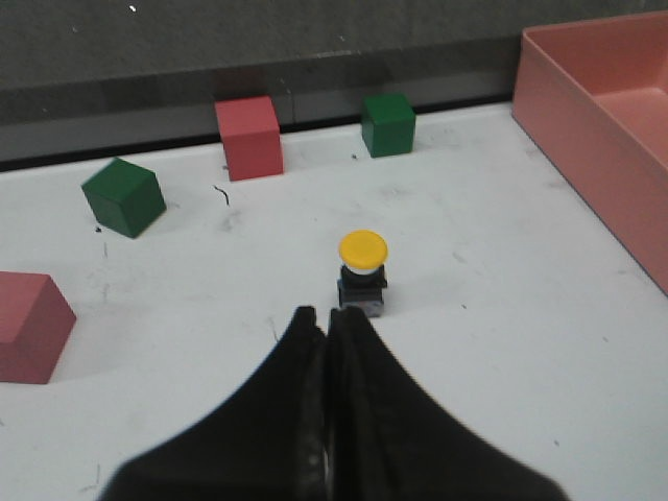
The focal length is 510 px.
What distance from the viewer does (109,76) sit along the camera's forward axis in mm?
518

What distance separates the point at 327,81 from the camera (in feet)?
1.886

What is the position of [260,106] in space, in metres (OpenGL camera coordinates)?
(-0.079, 0.128, -0.544)

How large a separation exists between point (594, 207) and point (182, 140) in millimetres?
452

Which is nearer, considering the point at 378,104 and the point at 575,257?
the point at 575,257

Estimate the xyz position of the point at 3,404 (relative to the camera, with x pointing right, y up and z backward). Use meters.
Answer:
(-0.246, -0.132, -0.383)

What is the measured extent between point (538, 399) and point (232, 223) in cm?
31.4

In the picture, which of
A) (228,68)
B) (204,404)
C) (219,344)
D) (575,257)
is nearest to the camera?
(204,404)

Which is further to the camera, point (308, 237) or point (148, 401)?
point (308, 237)

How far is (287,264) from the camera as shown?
47.8 centimetres

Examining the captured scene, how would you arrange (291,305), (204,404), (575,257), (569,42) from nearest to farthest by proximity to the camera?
(204,404), (291,305), (575,257), (569,42)

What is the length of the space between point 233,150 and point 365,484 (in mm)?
483

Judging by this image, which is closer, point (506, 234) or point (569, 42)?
point (506, 234)

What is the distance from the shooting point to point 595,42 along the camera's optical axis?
59.9cm

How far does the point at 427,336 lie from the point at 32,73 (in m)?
0.462

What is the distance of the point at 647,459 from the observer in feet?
1.177

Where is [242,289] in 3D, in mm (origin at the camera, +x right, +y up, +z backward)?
(-82, -56, -458)

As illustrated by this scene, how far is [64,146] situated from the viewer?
1.860 ft

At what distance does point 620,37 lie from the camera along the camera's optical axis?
1.980ft

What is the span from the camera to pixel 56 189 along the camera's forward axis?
544 mm

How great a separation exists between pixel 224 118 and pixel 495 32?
318mm

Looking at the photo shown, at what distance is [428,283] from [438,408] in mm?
392

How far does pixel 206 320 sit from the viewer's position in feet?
1.428
